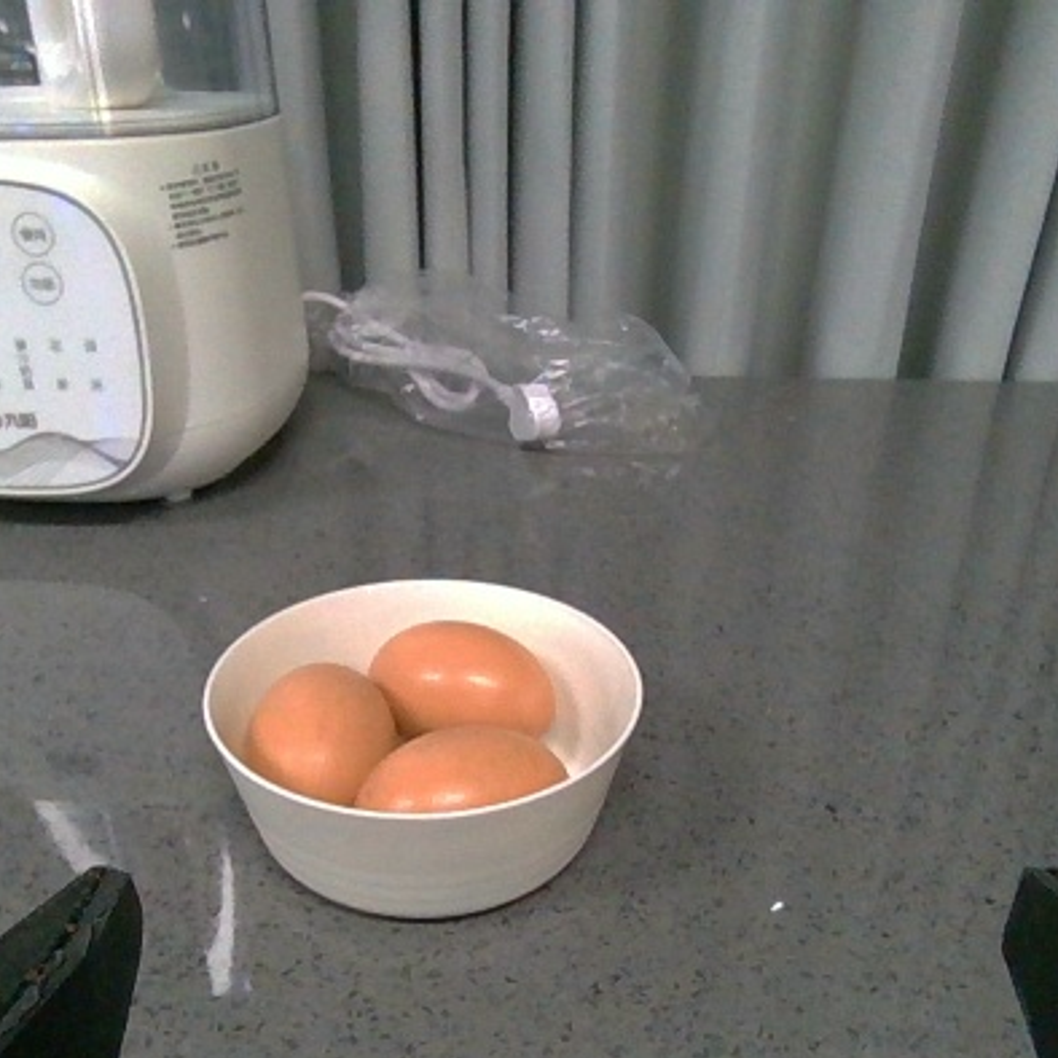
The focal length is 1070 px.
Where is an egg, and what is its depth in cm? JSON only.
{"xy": [457, 675], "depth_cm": 30.9}
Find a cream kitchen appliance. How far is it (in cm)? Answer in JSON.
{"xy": [33, 272], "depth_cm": 42.9}
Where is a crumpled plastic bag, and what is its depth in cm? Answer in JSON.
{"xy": [503, 361], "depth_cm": 62.8}
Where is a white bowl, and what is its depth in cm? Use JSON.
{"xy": [425, 849], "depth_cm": 25.0}
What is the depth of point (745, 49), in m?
0.61
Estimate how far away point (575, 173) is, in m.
0.66
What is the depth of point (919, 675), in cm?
38.2
